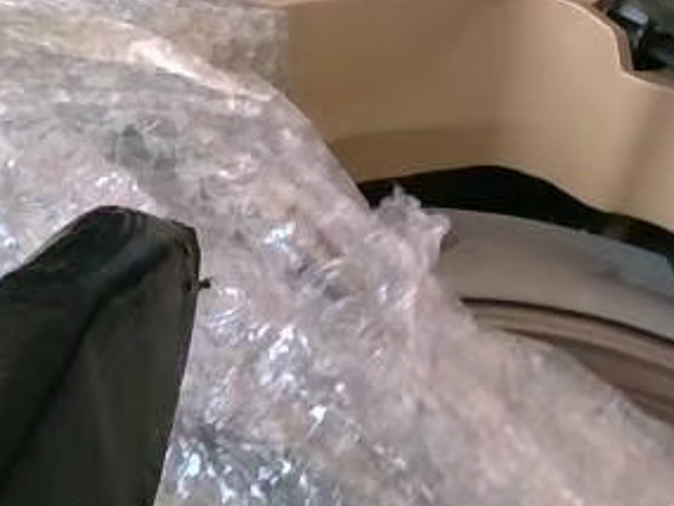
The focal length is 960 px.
farther from camera (the surface at column 102, row 213 vs the surface at column 542, row 263) - the surface at column 542, row 263
the surface at column 634, row 20 depth value - 409 mm
the surface at column 625, row 247 range from camera - 433 mm
